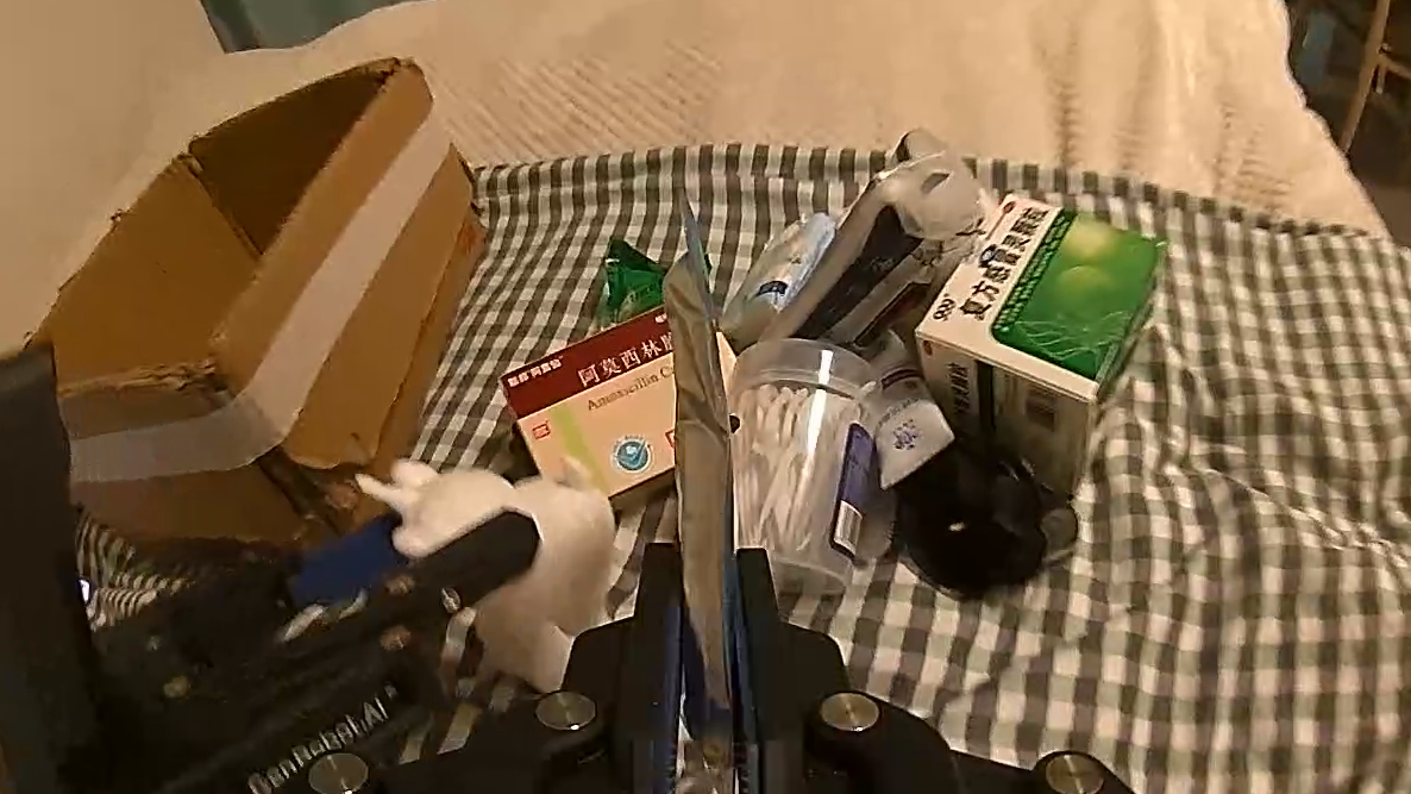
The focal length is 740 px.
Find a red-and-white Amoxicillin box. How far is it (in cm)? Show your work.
Position in the image: (603, 412)
Opposite edges: (578, 342), (641, 489)
Size in the image = sqrt((641 - 578)**2 + (489 - 342)**2) = 160 px
Physical size ~ 7.2 cm
Distance = focal length * physical size / size in the image = 740 * 7.2 / 160 = 33.3 cm
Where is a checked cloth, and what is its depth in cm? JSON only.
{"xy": [1298, 508], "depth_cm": 23.6}
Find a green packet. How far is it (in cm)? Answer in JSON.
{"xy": [632, 276], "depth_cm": 38.0}
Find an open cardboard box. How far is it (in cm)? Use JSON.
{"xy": [264, 292], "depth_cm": 25.5}
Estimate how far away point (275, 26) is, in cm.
106.9
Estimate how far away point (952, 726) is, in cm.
21.2
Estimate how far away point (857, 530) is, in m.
0.253
